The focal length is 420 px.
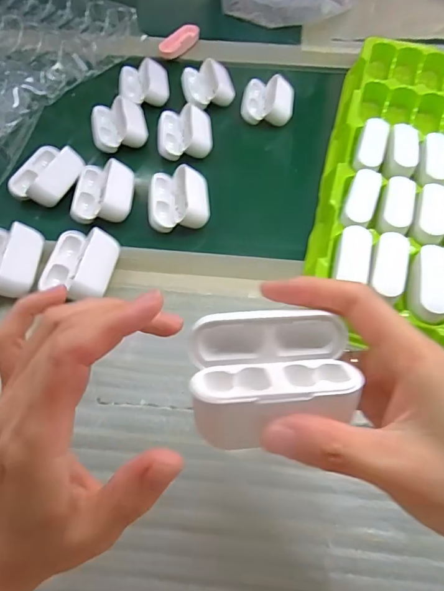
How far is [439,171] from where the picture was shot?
38.3 cm

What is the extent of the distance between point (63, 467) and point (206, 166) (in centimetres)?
35.0

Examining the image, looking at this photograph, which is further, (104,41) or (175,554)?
(104,41)

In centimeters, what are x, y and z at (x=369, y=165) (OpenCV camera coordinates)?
(13.6, -12.0, 38.9)

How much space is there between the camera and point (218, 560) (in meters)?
0.252

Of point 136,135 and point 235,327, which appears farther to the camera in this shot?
point 136,135

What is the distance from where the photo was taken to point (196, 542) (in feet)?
0.842

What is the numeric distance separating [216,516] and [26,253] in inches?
9.69

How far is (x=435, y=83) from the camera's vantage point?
19.72 inches

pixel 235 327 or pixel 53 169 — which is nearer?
pixel 235 327

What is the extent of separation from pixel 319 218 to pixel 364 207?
0.045 meters

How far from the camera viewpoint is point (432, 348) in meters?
0.159

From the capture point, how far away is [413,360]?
159 millimetres

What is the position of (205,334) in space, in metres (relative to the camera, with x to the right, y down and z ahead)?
(-0.007, 0.016, 0.171)

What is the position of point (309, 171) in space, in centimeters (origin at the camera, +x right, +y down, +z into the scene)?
(9.0, -12.9, 43.5)

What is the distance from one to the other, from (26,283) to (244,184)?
22.8cm

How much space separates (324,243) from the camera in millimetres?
350

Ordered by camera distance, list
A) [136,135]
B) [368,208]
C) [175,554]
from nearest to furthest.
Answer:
[175,554]
[368,208]
[136,135]

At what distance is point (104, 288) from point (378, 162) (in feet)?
0.891

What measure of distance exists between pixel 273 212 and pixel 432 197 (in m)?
0.141

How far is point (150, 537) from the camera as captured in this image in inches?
10.06

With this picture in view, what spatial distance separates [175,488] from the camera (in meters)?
0.267

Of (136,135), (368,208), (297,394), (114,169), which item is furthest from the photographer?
(136,135)
